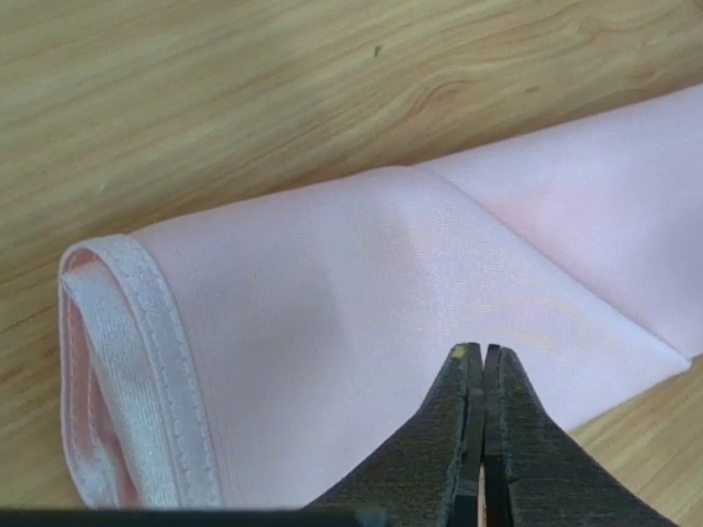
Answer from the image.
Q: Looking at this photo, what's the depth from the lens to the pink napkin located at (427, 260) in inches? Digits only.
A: 7.6
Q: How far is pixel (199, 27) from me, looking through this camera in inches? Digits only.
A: 7.7
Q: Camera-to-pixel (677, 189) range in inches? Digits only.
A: 9.1
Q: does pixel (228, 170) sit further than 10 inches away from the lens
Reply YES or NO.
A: NO
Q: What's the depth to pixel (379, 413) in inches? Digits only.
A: 7.4
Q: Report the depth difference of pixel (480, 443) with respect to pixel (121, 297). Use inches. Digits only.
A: -2.5
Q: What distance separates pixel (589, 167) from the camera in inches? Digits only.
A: 8.7
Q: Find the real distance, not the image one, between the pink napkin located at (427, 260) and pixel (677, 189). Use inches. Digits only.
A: 3.6
